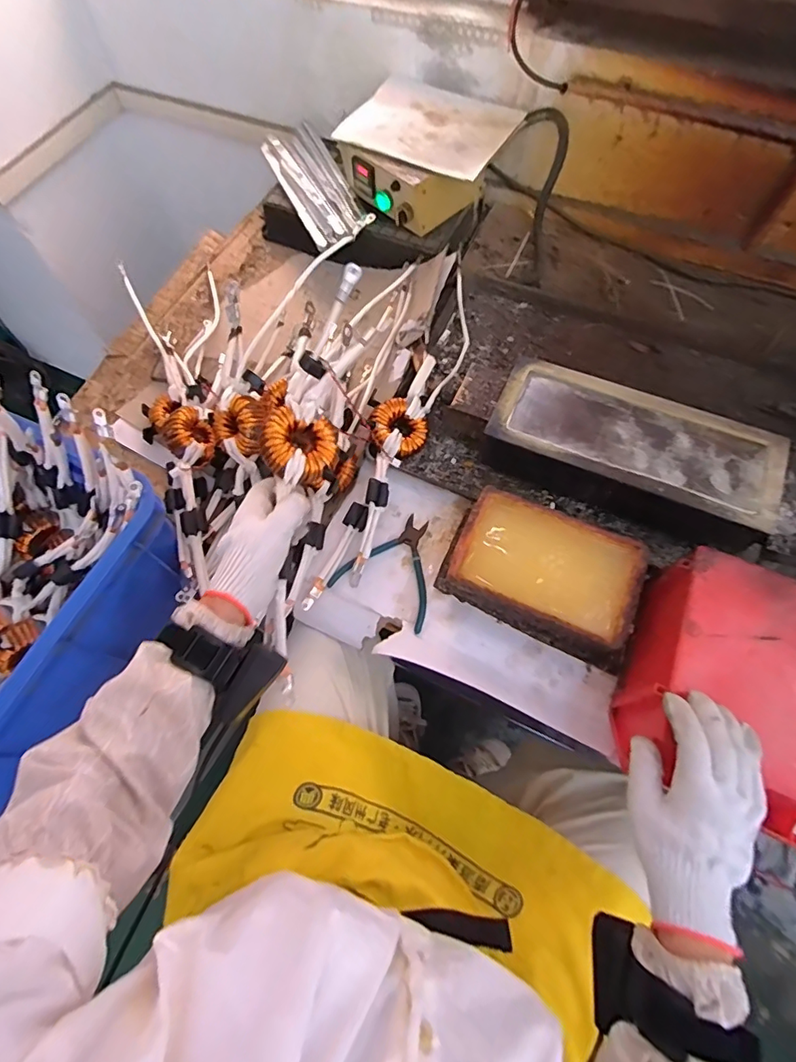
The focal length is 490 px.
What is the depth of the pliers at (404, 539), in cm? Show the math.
Edges: (413, 525), (414, 634)
Actual size across the line of sight ≈ 13.7 cm
Size in the image = √((414 − 413)² + (634 − 525)²) = 109 px
Distance from the camera = focal length × actual size ÷ size in the image = 490 × 13.7 ÷ 109 = 61.6 cm
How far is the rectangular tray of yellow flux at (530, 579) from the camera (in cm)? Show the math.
Edges: (454, 536), (636, 611)
Actual size across the line of sight ≈ 23.1 cm
Size in the image = √((636 − 454)² + (611 − 536)²) = 197 px
Distance from the camera = focal length × actual size ÷ size in the image = 490 × 23.1 ÷ 197 = 57.5 cm
